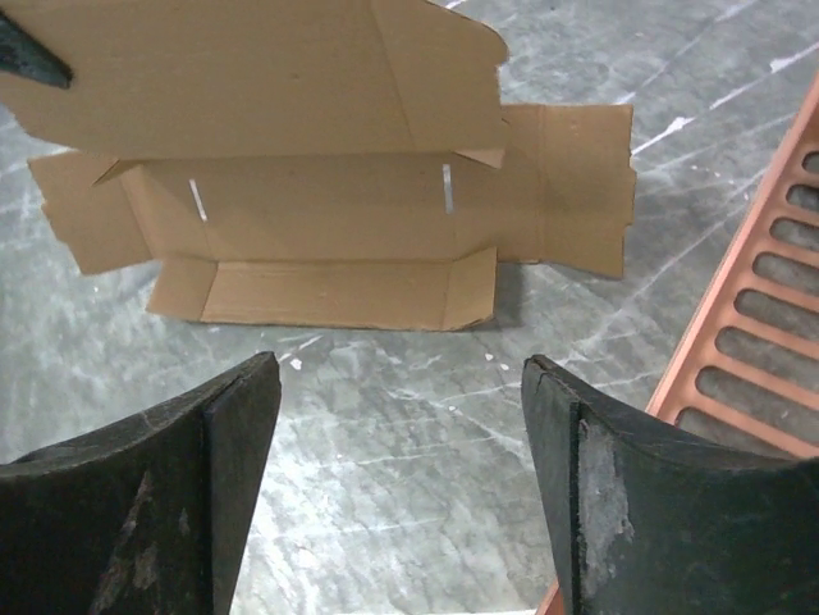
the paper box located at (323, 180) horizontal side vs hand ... Left
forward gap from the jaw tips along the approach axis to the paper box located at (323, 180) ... 15.9 centimeters
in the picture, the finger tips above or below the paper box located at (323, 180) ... Below
